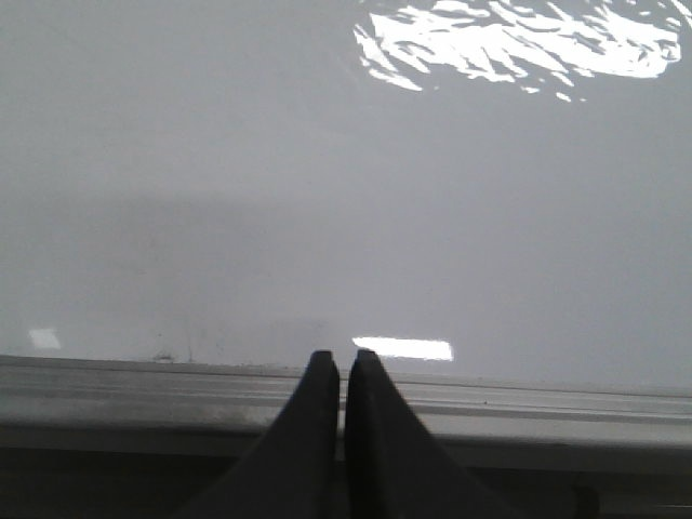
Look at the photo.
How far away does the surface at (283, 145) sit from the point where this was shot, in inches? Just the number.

7.2

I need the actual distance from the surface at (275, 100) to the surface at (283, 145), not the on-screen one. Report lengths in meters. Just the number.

0.018

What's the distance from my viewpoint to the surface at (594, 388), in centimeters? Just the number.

18.3

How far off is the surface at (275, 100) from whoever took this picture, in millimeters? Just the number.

189

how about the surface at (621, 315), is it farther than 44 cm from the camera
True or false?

False

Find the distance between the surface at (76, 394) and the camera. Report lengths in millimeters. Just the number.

168

